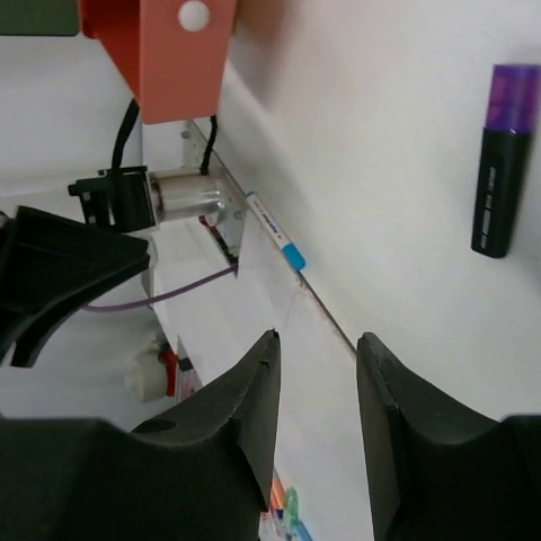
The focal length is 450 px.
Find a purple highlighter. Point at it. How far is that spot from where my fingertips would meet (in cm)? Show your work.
Where the fingertips would meet: at (318, 340), depth ≈ 14.9 cm
Purple highlighter: at (515, 96), depth ≈ 22.4 cm
Ahead = object depth − fingertip depth = 22.4 − 14.9 = 7.5 cm
Right of the fingertips ≈ 9.9 cm
Down from the fingertips ≈ -11.3 cm
Straight-line distance = √(ahead² + right² + down²) = √(7.5² + 9.9² + (-11.3)²) = 16.8 cm
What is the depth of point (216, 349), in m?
0.778
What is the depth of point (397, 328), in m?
0.366
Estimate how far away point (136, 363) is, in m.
1.403
